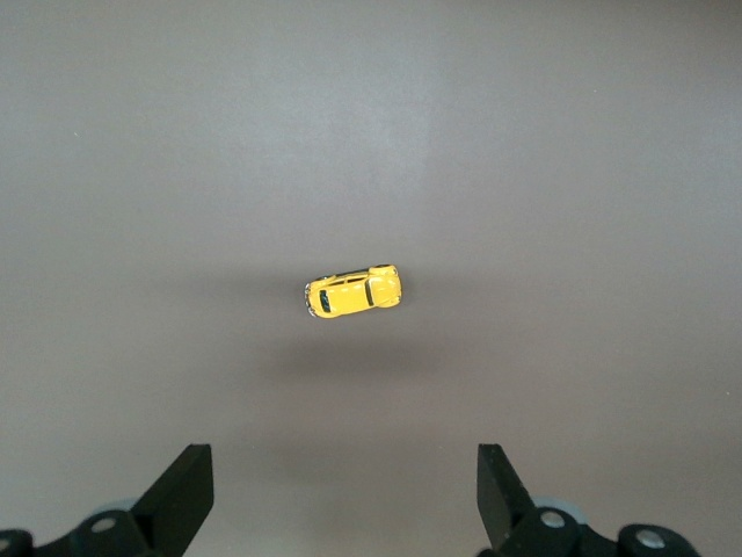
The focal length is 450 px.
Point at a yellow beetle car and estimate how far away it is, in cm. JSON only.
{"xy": [375, 287], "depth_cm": 49.3}
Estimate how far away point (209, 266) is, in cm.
51.4
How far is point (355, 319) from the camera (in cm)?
53.5
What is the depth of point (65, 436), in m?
0.55
